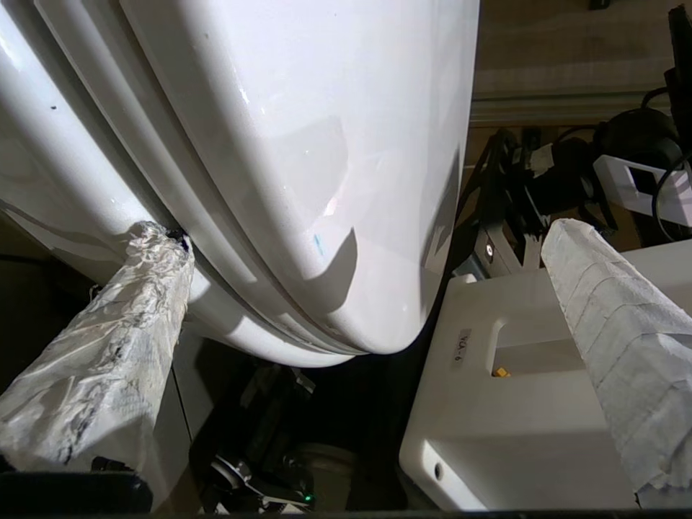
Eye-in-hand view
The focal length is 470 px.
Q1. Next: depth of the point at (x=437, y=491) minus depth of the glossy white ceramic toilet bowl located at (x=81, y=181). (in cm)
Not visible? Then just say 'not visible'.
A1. 23 cm

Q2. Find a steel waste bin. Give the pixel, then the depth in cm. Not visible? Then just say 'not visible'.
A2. not visible

